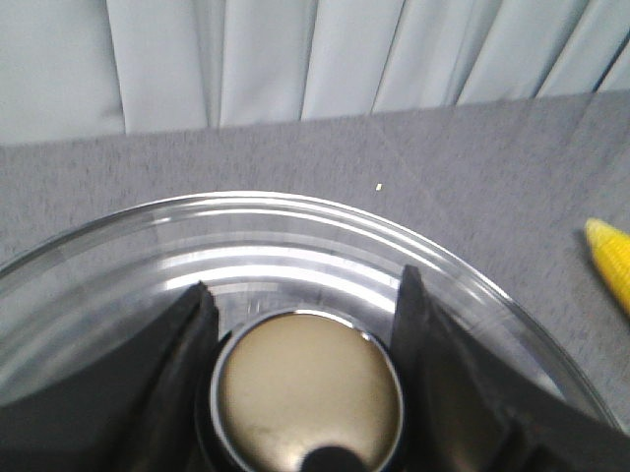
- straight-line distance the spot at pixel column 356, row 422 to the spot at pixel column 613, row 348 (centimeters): 38.1
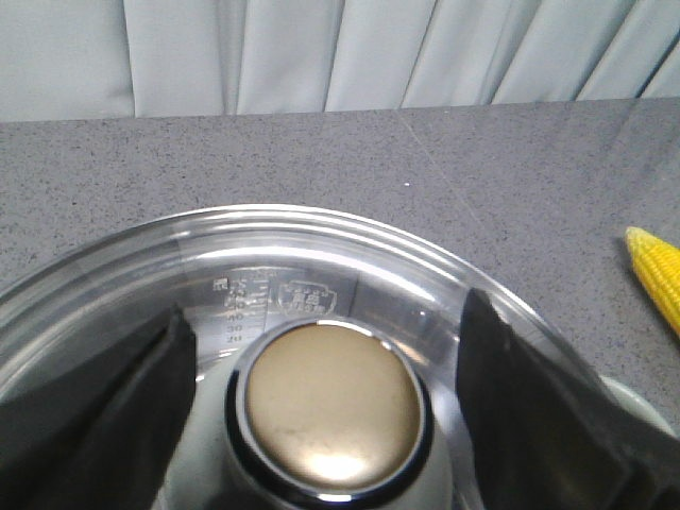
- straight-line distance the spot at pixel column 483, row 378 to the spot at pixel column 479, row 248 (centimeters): 35.8
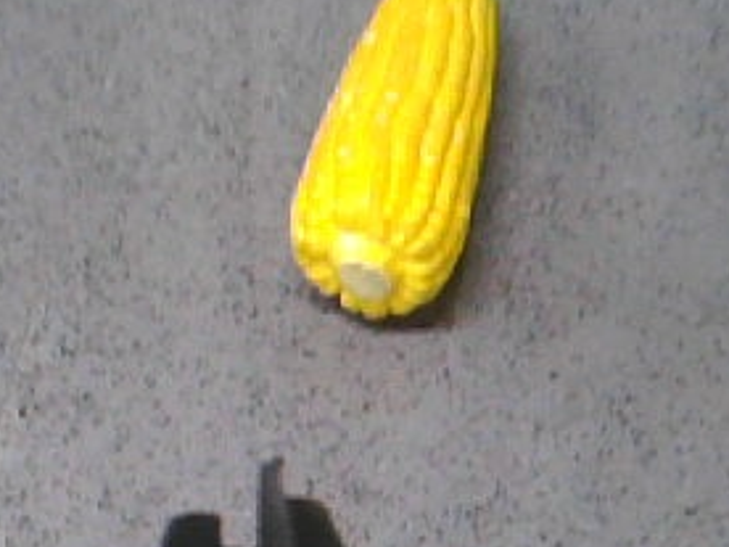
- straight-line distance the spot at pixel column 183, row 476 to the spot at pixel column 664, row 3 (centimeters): 28.5
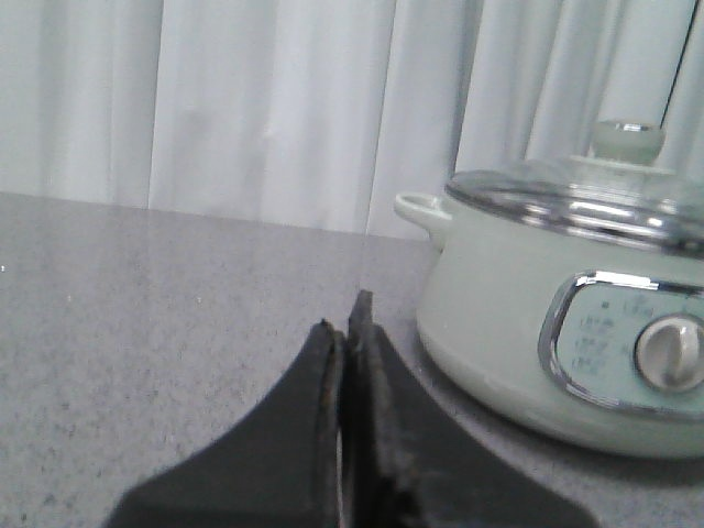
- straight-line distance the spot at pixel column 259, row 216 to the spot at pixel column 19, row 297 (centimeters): 38.8
